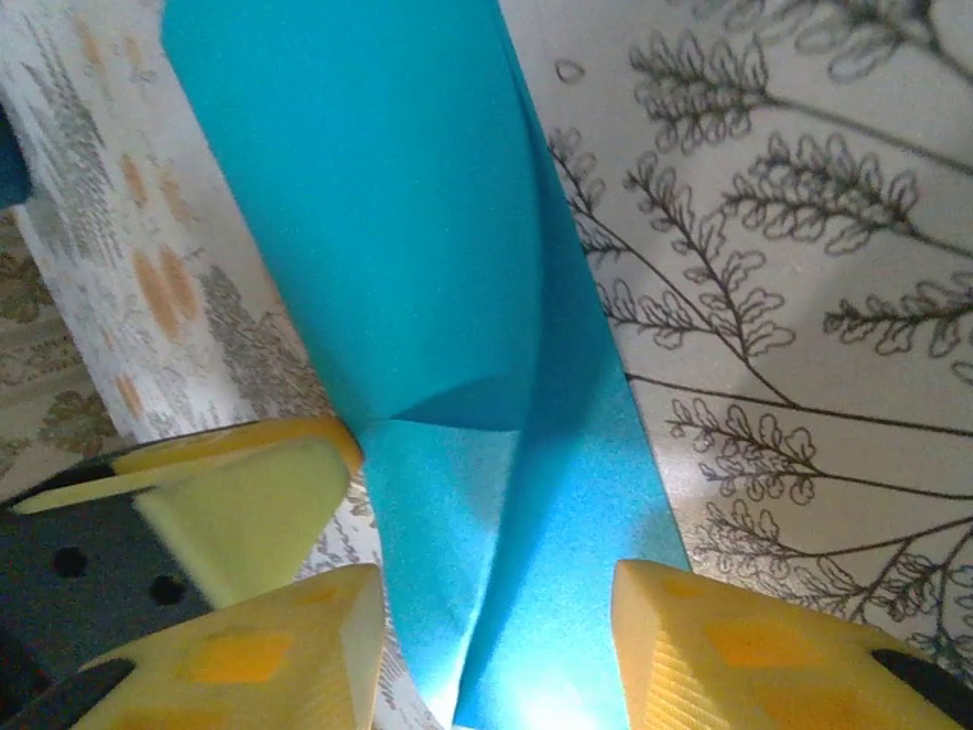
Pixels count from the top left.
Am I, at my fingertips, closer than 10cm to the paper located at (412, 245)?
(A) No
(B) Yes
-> (B)
